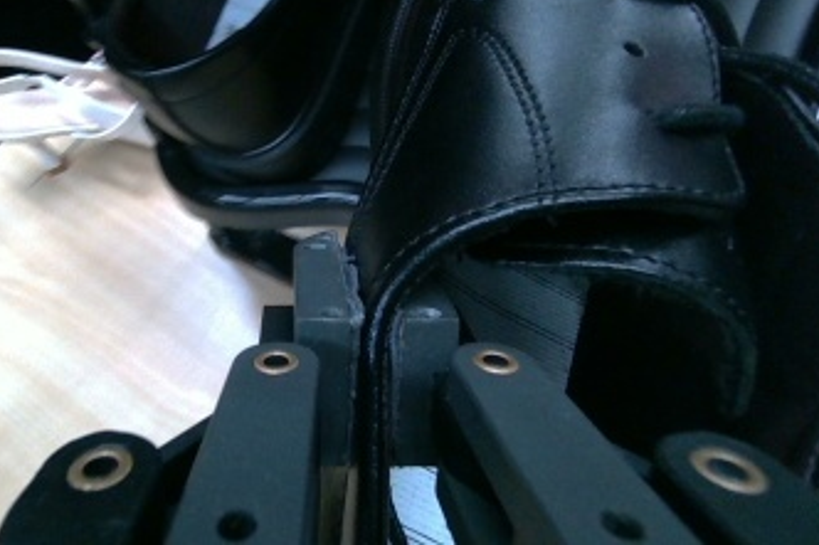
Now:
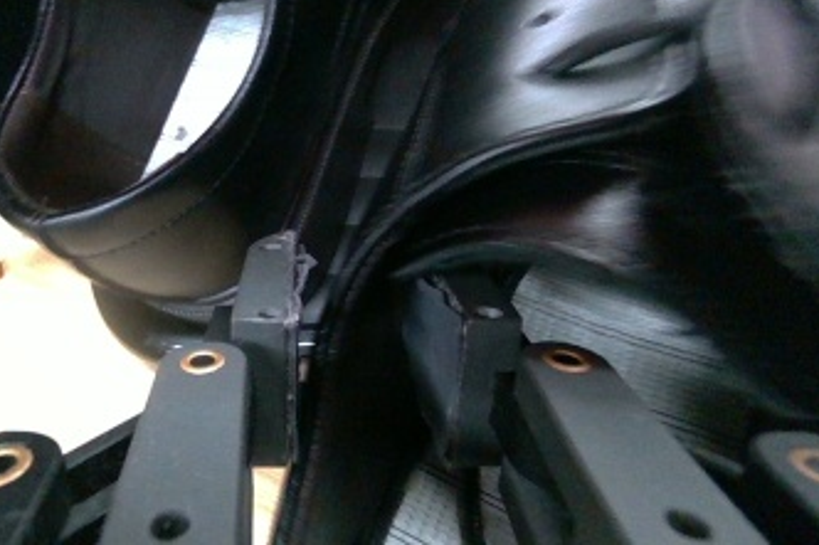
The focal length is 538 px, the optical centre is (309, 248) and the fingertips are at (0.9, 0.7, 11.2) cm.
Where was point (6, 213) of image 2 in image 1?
[121, 67]
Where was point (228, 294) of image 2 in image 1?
[264, 150]
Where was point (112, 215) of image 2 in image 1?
[192, 71]
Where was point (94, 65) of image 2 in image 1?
out of view
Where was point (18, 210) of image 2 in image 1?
[129, 66]
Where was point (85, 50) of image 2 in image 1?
out of view
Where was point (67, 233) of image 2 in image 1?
[163, 82]
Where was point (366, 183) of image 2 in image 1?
[371, 76]
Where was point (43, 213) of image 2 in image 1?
[145, 68]
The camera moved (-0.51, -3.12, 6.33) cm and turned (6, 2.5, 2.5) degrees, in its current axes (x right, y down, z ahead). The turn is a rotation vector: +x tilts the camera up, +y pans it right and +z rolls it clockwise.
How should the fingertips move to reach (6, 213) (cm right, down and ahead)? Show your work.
In image 1: (121, 67)
Lens distortion: small
Without the rotation = (121, 67) rotated by (-6, -2.5, -2.5) degrees = (94, 134)
Parallax in x = 94 - 6 = 88 px
Pixels from centre = 94 - 309 = -215 px
Depth = (focal length * move right - pixels from centre * move ahead) / parallax = (538 * (-0.51) - (-215) * 6.33) / 88 = (-274.38 - (-1360.95)) / 88 = 1086.57 / 88 = 12.3 cm
Right of the camera = (x - centre x) * depth / focal length = (6 - 309) * 12.3 / 538 = -6.9 cm
Down from the camera = (y - centre y) * depth / focal length = (213 - 248) * 12.3 / 538 = -0.8 cm
Offset = (right, down, depth) - fingertips = (-6.9, -0.8, 12.3) - (0.9, 0.7, 11.2) = (-7.8, -1.5, 1.1) cm
Between the fingers? no
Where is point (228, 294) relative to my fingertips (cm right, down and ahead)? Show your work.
In image 1: (264, 150)
Lens distortion: small
Without the rotation = (264, 150) rotated by (-6, -2.5, -2.5) degrees = (238, 210)
Parallax in y = 210 - 294 = -84 px
Pixels from centre = 210 - 248 = -38 px
Depth = (focal length * move down - pixels from centre * move ahead) / parallax = (538 * (-3.12) - (-38) * 6.33) / (-84) = (-1678.56 - (-240.54)) / (-84) = -1438.02 / (-84) = 17.1 cm
Right of the camera = (x - centre x) * depth / focal length = (228 - 309) * 17.1 / 538 = -2.6 cm
Down from the camera = (y - centre y) * depth / focal length = (294 - 248) * 17.1 / 538 = 1.5 cm
Offset = (right, down, depth) - fingertips = (-2.6, 1.5, 17.1) - (0.9, 0.7, 11.2) = (-3.5, 0.8, 5.9) cm
Between the fingers? no
